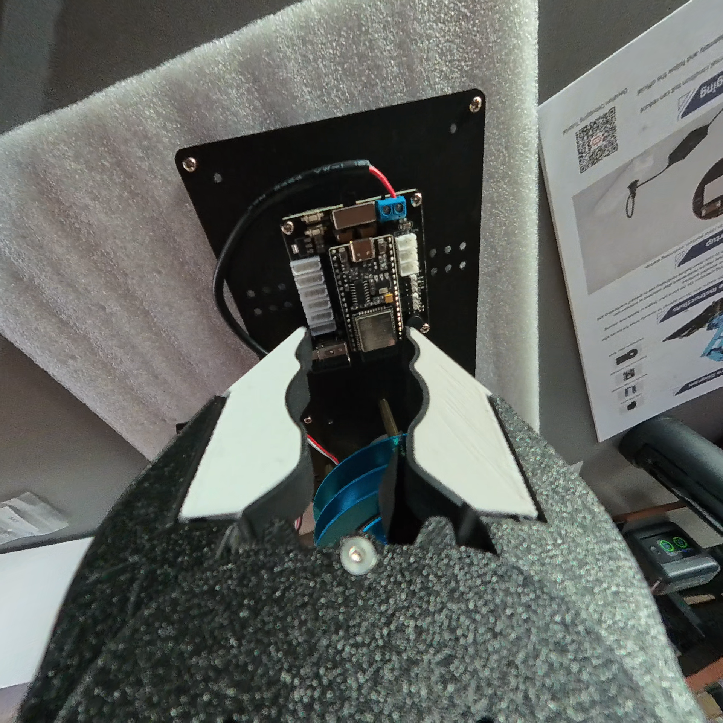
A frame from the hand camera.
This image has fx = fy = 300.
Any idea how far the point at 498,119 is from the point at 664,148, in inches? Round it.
roughly 4 in
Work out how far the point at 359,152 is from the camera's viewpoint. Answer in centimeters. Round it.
I'd say 13 cm.
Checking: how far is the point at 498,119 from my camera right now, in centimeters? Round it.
About 14 cm from the camera.
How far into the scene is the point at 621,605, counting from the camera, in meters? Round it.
Its depth is about 0.05 m.
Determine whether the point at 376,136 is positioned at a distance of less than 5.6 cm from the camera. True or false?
false
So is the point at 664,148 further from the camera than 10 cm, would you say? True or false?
true
